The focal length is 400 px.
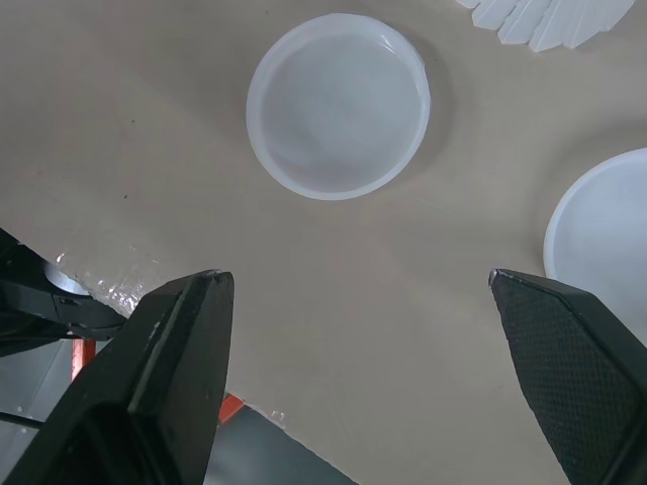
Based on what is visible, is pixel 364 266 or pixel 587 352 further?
pixel 364 266

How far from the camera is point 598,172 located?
0.419ft

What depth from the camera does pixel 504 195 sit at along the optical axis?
5.47 inches

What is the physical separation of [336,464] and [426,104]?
13.8cm

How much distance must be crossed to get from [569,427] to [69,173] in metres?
0.20

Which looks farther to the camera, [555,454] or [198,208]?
[198,208]

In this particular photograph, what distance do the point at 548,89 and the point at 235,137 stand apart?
116mm

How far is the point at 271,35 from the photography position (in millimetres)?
154

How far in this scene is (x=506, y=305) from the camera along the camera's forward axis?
95 mm

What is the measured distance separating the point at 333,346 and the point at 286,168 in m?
0.07

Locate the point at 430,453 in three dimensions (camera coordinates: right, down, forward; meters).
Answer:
(0.036, 0.072, 0.136)

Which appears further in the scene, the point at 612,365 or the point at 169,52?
the point at 169,52

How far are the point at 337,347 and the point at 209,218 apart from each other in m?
0.07

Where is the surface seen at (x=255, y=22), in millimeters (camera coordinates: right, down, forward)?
(-28, -88, 155)

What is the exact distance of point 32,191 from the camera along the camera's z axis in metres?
0.18

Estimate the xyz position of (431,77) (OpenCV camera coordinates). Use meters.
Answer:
(0.039, -0.062, 0.144)

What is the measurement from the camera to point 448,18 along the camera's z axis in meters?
0.14

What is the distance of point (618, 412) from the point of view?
6.0cm

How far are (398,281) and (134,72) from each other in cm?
14.0

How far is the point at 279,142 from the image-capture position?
0.15 meters

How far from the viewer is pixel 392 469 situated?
0.14 meters
